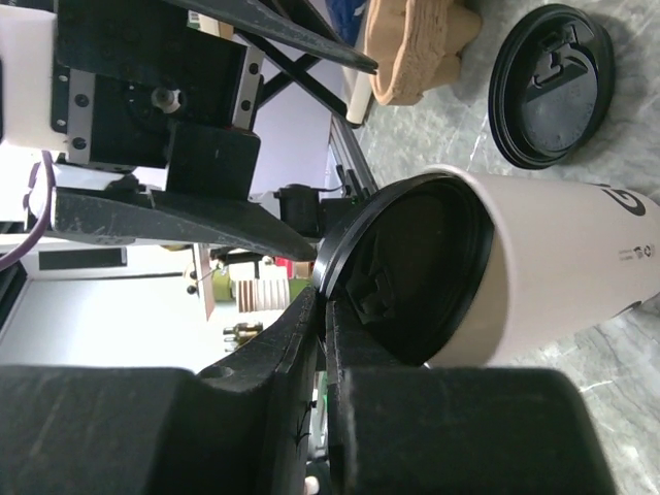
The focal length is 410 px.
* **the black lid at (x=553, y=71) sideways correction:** 13 cm right
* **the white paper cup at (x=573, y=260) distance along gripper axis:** 1 cm
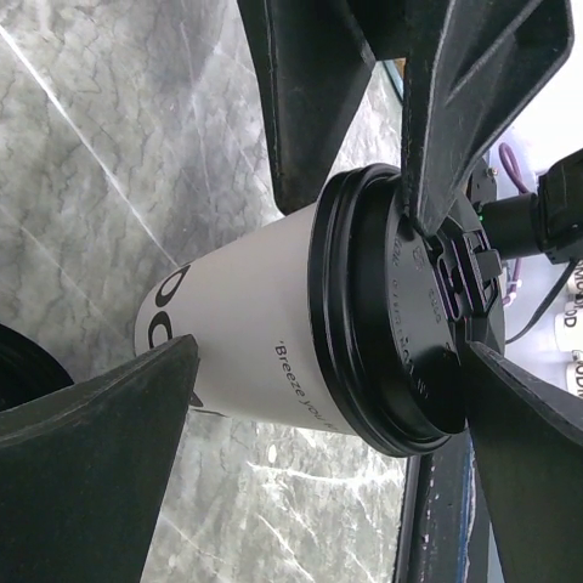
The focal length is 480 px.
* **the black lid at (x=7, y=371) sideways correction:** 10 cm left
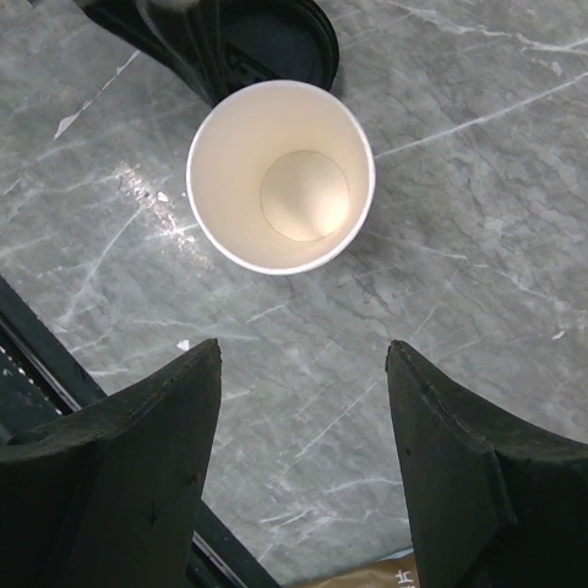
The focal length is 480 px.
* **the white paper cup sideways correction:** 2 cm left
